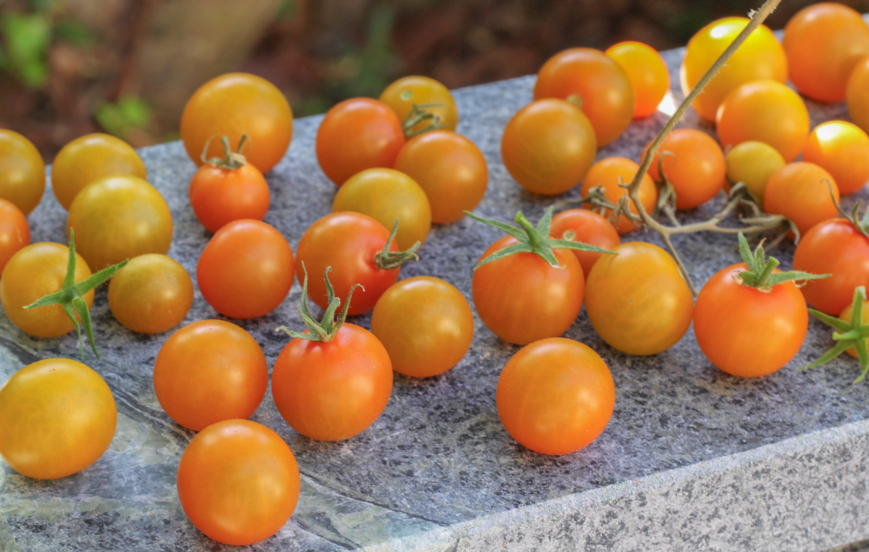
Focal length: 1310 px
<question>Could you tell me the width of the sunlit tomato seen at (x=238, y=482)?</question>
<answer>around 26 mm</answer>
<question>I'd like the real length of the tomato calyx seen at (x=531, y=239), please.</question>
<answer>around 37 mm</answer>
<question>If I'm looking through this camera, how far away is the tomato calyx seen at (x=531, y=239)?</question>
<answer>around 311 mm</answer>
<question>What's the 3D distance the tomato calyx seen at (x=531, y=239) to the sunlit tomato seen at (x=238, y=482)?</question>
<answer>around 91 mm</answer>
